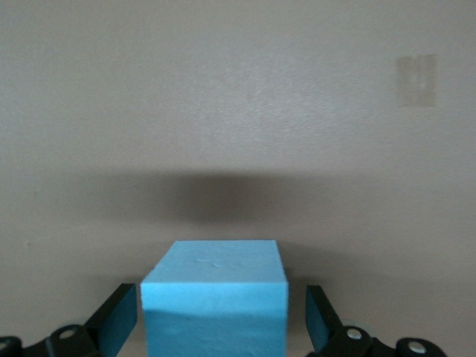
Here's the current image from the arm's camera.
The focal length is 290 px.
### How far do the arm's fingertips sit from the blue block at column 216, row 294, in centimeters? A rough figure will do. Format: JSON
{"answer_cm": 5}

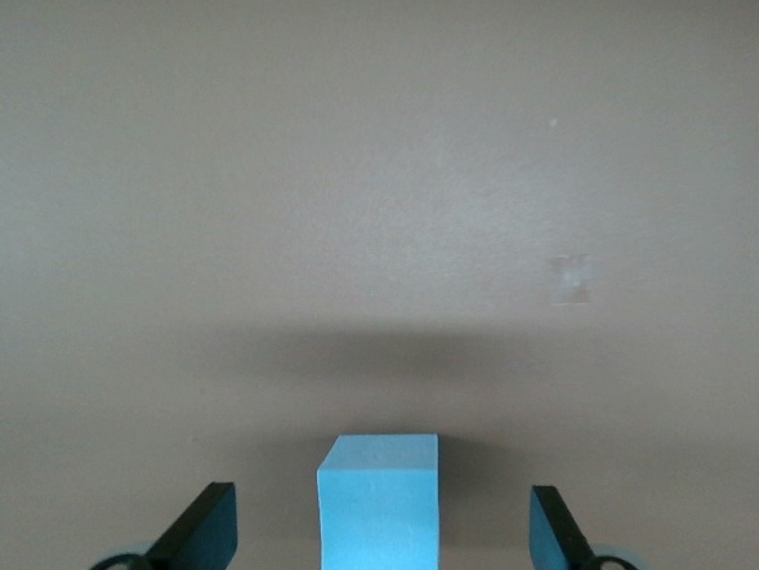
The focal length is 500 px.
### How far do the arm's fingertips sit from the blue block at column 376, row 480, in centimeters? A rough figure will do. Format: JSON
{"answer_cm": 10}

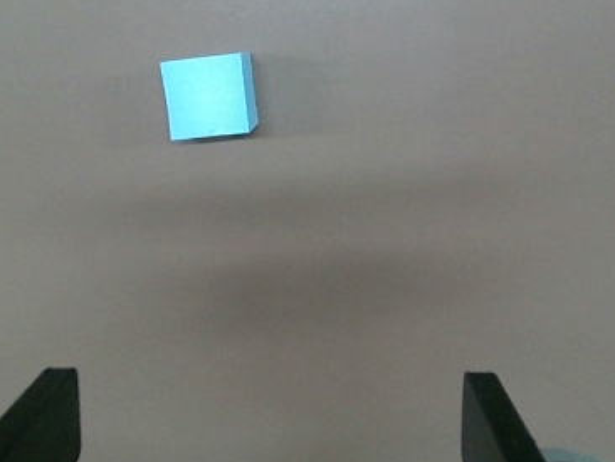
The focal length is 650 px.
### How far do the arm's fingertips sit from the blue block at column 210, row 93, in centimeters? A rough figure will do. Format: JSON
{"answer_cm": 35}

